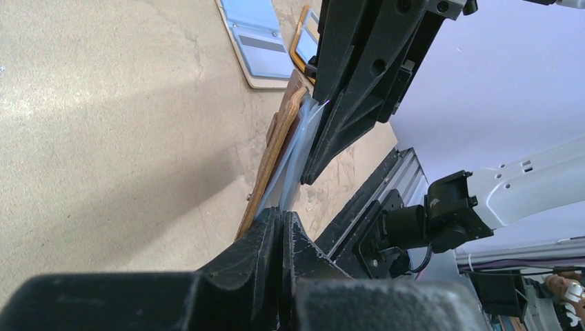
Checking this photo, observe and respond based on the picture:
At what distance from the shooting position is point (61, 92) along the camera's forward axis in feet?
0.647

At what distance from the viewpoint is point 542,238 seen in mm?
617

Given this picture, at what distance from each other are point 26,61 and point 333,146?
0.668 ft

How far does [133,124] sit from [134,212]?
0.069 m

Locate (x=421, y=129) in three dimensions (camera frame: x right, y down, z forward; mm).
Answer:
(286, -90, 682)

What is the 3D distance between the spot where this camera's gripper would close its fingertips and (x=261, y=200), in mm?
14

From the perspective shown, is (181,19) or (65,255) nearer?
(65,255)

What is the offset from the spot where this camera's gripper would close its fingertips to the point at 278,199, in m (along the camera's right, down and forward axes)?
(-0.002, -0.008, 0.009)

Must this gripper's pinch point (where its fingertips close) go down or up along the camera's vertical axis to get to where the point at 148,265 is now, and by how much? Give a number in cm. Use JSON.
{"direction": "down", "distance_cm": 4.4}

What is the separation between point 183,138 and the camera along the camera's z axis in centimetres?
25.8

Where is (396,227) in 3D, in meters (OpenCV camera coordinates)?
(0.147, 0.087, 0.438)

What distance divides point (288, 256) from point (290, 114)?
0.260ft

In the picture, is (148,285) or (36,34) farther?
(36,34)

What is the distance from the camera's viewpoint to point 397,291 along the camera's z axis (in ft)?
0.106

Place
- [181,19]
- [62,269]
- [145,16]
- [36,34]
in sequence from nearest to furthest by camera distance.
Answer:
[62,269] → [36,34] → [145,16] → [181,19]

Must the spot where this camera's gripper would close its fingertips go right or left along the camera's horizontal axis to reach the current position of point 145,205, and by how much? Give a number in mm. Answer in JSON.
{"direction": "left", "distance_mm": 104}

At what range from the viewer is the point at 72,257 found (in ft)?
0.579

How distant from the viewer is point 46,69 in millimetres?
195

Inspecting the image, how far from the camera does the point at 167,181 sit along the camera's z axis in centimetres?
23.5

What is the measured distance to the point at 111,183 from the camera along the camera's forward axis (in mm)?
204

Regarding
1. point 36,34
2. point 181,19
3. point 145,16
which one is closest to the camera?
point 36,34

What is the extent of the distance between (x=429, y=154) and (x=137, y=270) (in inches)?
25.82

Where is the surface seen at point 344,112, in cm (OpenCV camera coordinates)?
(2.8, -3.3, 17.7)

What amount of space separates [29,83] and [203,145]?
0.124m

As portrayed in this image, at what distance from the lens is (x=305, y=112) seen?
0.500 feet

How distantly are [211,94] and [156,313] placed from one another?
0.288m

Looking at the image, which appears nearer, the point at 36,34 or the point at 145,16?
the point at 36,34
